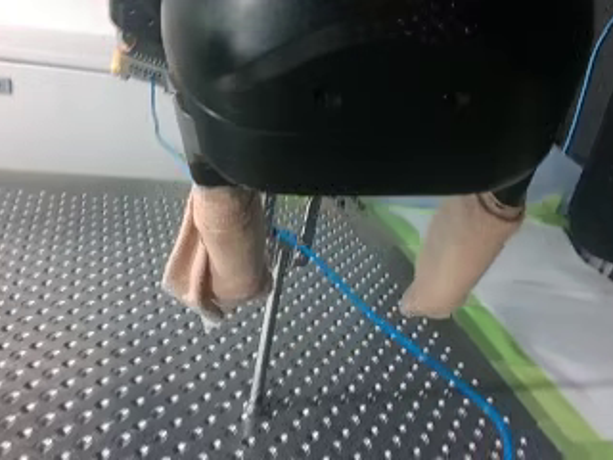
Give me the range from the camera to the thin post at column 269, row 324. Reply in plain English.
Depth: 13.2 inches.
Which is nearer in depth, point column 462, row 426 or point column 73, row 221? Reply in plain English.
It's point column 462, row 426.
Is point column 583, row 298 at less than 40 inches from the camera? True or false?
True
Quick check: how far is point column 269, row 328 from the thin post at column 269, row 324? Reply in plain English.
Close to 0.1 inches.
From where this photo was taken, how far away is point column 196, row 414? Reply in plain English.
13.7 inches, roughly.
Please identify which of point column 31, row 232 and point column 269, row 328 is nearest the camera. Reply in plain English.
It looks like point column 269, row 328 is nearer.
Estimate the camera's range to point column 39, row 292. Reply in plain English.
That's 17.2 inches.
